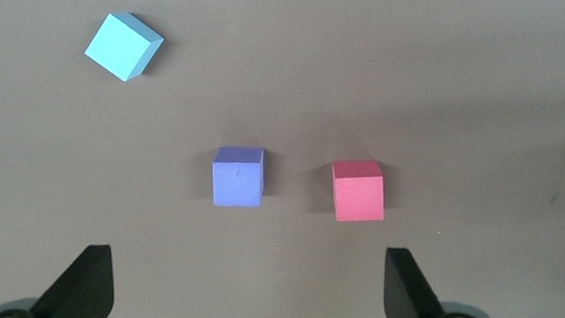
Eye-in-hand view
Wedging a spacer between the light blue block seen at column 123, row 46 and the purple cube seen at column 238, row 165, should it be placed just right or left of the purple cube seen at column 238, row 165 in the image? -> Left
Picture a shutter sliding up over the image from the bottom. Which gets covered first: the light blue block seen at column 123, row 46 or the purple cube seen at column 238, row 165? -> The purple cube
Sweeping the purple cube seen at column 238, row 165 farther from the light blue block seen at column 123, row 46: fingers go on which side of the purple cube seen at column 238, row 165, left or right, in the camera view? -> Left
